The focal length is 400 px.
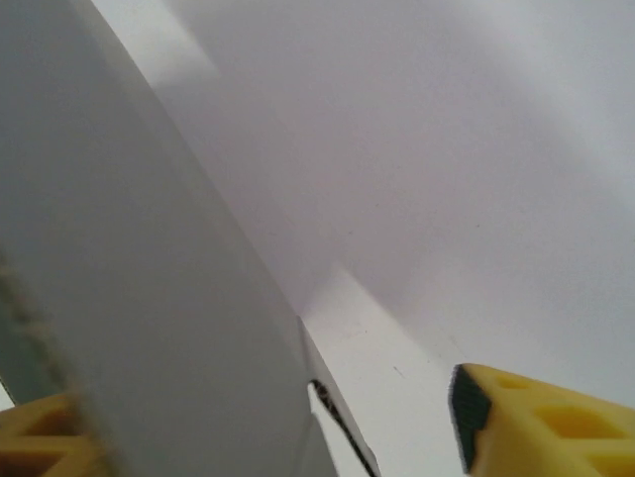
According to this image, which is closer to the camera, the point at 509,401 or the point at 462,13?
the point at 509,401

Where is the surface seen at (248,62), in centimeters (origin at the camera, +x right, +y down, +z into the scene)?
(-3.7, -9.6, 21.3)

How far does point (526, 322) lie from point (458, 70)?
0.140 m

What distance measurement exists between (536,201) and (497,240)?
3.0 centimetres

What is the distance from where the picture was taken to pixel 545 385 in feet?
0.257

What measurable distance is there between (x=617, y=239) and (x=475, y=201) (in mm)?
78

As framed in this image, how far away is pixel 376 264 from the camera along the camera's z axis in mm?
207

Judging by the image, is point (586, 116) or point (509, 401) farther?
point (586, 116)

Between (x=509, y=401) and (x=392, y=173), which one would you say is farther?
(x=392, y=173)

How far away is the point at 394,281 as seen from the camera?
206mm

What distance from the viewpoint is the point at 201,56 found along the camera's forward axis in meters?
0.214

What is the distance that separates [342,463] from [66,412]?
16.3 centimetres

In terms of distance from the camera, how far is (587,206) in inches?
8.20

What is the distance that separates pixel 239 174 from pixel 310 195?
39 mm

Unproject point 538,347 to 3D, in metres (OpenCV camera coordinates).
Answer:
(0.115, 0.057, 0.204)

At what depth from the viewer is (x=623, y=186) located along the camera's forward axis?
209 millimetres

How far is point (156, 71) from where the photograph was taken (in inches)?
8.38

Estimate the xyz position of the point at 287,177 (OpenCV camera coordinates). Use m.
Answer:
(-0.016, -0.032, 0.209)

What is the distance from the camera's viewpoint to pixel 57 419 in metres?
0.071

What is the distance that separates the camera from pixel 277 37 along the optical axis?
0.702 ft

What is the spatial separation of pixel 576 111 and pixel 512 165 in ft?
0.155
